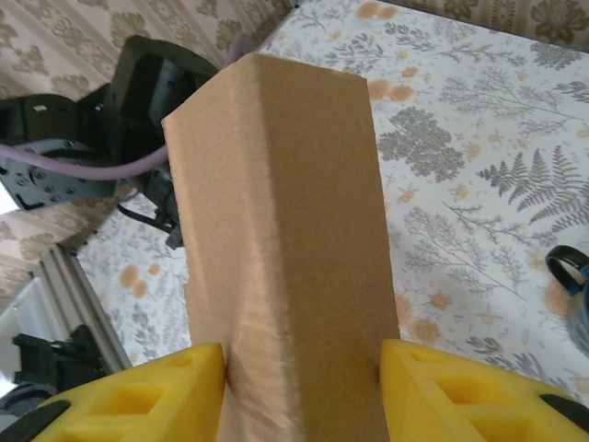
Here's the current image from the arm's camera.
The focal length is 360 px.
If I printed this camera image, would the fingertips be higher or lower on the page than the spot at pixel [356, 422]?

higher

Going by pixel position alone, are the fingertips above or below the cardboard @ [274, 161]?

below

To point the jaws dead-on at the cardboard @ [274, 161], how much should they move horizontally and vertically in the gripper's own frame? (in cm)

left by 0.6, up by 5.0

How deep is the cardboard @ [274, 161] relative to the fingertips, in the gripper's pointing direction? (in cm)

0.8

